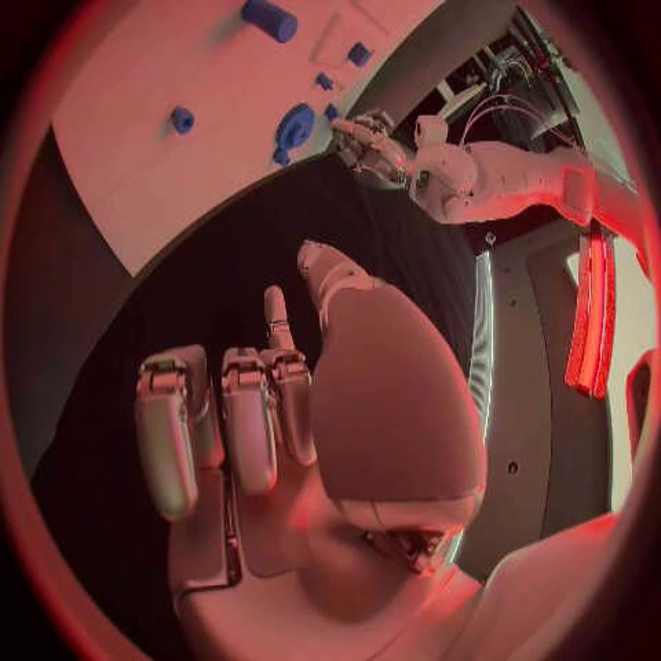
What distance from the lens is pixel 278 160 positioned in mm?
222

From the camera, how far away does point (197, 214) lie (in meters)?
0.183

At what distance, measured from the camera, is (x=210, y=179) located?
15.9 centimetres

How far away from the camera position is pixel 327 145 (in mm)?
313

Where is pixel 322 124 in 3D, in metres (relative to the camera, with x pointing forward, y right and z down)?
(0.237, -0.004, -0.275)

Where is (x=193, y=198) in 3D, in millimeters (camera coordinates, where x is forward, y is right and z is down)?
(159, -150, -120)

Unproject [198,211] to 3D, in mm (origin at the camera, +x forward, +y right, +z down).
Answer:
(182, -158, -120)

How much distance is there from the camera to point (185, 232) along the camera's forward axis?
0.185 meters

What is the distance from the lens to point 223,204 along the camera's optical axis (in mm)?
217

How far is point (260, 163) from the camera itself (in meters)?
0.212

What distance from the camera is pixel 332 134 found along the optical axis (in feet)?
0.943

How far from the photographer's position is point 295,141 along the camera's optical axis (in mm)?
198
